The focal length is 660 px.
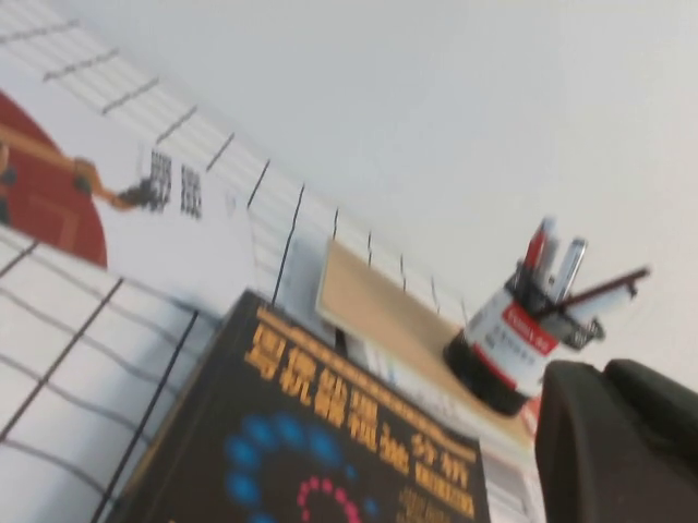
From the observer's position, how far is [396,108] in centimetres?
76.6

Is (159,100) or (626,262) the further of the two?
(626,262)

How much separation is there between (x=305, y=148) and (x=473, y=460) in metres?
0.465

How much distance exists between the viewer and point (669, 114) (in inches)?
29.30

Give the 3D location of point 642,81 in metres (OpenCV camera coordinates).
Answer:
(0.319, -0.204, 0.731)

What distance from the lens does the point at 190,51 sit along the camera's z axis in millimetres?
760

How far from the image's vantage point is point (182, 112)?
737mm

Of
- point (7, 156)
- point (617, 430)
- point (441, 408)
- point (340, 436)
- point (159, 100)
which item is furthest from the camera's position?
point (159, 100)

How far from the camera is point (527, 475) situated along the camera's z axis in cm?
55.5

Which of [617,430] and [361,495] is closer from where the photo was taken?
[617,430]

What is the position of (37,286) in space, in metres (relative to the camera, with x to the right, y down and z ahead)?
(-0.169, 0.010, 0.360)

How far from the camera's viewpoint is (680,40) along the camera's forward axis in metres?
0.712

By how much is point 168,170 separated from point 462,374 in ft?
1.011

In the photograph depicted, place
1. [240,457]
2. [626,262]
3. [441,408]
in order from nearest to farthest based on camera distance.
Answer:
[240,457]
[441,408]
[626,262]

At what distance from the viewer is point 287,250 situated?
2.023 ft

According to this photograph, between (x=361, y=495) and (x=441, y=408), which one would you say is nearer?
(x=361, y=495)

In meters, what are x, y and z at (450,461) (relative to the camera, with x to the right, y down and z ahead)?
(0.063, 0.122, 0.419)

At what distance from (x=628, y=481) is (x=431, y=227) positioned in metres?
0.758

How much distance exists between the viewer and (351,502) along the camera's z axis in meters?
0.321

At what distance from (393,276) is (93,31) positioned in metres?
0.440

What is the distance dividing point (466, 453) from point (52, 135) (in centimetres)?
37.5

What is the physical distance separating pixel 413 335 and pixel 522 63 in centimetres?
35.0

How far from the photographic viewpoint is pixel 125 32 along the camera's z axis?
2.485 ft
